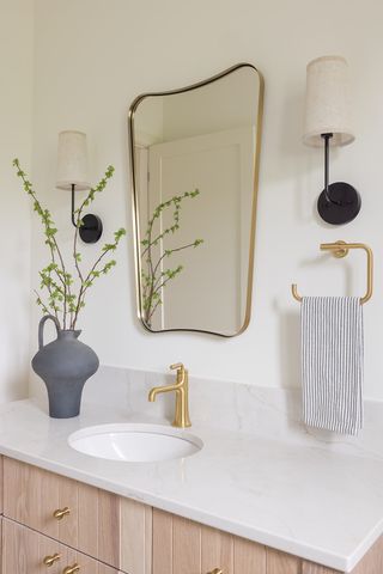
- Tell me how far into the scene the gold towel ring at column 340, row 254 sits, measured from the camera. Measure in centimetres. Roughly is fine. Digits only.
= 199
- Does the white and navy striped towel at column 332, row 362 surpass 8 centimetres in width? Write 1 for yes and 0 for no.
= 1
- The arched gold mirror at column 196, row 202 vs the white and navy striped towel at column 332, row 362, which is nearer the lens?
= white and navy striped towel
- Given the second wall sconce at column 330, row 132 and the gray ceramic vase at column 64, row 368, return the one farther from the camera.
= gray ceramic vase
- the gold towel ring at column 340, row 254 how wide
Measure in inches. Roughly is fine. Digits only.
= 9
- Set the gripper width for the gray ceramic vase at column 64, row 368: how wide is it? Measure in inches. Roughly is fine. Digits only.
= 7
